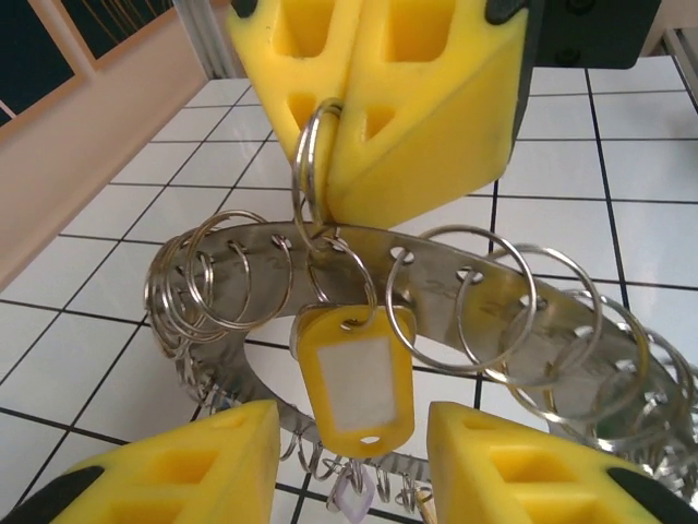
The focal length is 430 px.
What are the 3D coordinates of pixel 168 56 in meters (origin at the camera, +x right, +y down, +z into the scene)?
(-0.300, -0.350, 0.719)

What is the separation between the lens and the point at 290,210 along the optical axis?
46.8cm

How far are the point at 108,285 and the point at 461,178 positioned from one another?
1.472 ft

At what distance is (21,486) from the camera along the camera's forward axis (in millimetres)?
309

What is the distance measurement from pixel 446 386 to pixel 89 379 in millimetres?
295

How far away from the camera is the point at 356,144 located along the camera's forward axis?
0.066m

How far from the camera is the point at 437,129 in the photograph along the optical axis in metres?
0.066

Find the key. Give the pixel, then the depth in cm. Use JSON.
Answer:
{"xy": [354, 383], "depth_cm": 8.6}

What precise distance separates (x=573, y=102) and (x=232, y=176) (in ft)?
1.384

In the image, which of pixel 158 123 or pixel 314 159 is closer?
pixel 314 159

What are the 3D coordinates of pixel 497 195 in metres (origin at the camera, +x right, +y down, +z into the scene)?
(0.149, -0.068, 0.425)

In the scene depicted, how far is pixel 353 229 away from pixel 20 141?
600 millimetres

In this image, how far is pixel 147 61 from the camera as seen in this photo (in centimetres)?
68.0

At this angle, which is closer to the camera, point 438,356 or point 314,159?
point 314,159

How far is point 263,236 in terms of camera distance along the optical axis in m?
0.081

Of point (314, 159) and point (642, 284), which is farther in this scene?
point (642, 284)

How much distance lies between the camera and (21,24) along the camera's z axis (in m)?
0.502

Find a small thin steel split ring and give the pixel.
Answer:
(309, 153)

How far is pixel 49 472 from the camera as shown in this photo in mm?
313
